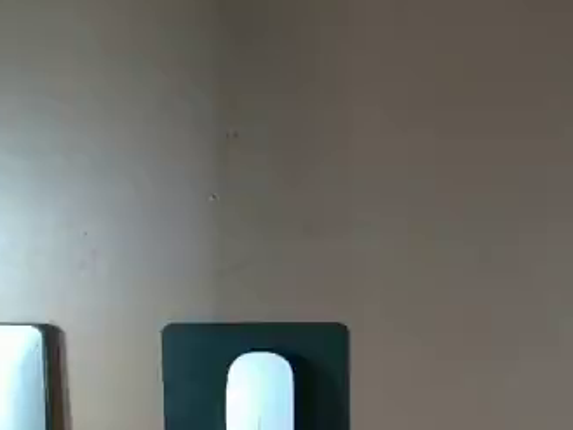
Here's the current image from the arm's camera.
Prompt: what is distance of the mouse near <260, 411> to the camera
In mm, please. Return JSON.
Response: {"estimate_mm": 571}

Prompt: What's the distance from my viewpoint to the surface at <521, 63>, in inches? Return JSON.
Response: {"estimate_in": 21.5}

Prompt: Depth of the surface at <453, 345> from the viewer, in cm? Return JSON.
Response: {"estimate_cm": 57.2}

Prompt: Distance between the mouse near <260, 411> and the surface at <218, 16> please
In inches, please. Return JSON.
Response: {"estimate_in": 13.1}

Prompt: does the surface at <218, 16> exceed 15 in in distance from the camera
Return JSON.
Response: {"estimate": true}

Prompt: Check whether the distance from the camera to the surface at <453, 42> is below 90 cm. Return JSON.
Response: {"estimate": true}

